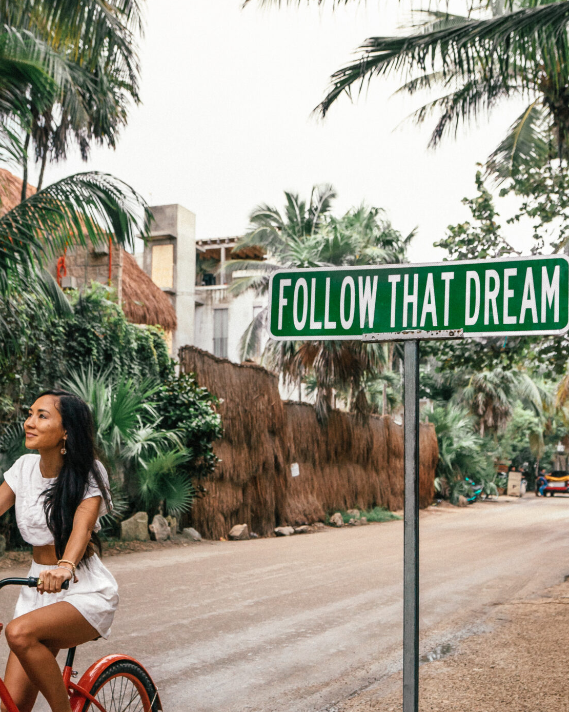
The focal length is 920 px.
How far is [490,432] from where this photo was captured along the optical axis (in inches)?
1633

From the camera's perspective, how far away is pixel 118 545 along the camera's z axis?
537 inches

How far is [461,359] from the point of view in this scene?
2034 centimetres

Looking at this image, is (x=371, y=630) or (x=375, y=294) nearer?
(x=375, y=294)

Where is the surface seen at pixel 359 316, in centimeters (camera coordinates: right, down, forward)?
(24, -12, 310)

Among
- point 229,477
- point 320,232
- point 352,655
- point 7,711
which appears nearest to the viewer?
point 7,711

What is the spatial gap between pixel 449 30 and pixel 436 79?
5.52 m

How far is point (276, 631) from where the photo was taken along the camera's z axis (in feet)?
26.1

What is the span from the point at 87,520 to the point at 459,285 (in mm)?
1476

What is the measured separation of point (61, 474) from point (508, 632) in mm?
6251

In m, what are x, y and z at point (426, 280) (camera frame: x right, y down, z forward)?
(0.45, -0.23, 3.02)

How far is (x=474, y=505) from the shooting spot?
119 ft

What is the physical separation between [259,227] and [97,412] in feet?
65.7

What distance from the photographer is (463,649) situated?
7.61 m

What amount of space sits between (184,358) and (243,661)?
1087 cm

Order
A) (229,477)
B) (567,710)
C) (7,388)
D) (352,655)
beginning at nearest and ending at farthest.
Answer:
(567,710)
(352,655)
(7,388)
(229,477)

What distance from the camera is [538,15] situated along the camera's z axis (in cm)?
1002

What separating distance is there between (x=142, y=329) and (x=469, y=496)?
78.0 feet

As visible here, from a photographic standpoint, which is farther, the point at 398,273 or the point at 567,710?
the point at 567,710

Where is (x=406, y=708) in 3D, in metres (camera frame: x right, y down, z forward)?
(0.39, 1.11, 2.86)

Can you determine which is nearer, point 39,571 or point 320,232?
point 39,571

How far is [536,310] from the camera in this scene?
2873mm

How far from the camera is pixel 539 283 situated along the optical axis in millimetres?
2880
